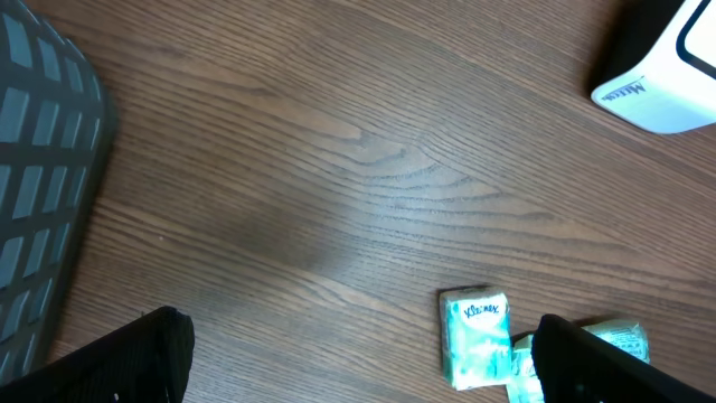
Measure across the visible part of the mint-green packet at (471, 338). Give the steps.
Real span: about 5.3 cm
Endpoints: (441, 340), (510, 337)
Span in the image = sqrt((510 - 441)^2 + (340 - 337)^2) = 69 px
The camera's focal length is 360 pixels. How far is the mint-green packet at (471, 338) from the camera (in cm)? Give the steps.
Depth = focal length * real span / span in the image = 360 * 5.3 / 69 = 27.7 cm
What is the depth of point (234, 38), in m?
0.28
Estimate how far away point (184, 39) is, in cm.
27.0
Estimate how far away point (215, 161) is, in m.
0.28
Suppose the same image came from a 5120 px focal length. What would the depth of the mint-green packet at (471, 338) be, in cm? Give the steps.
Depth = focal length * real span / span in the image = 5120 * 5.3 / 69 = 393.3 cm
